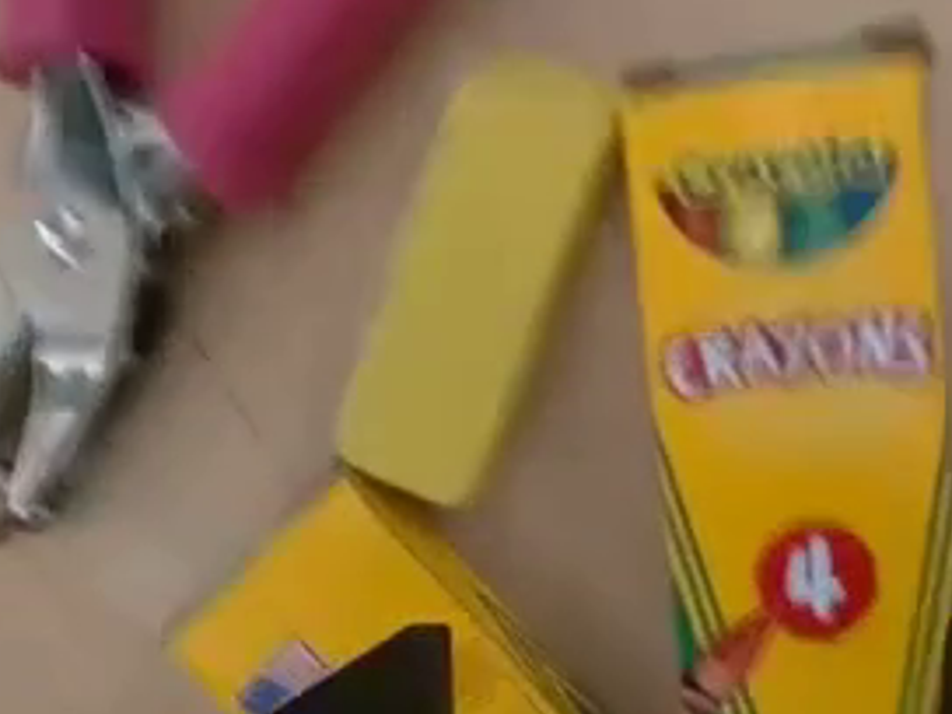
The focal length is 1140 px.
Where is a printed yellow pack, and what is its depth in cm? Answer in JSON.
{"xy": [775, 152], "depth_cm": 13.4}
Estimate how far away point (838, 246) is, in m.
0.13
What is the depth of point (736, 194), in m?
0.14
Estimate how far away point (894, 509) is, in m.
0.14
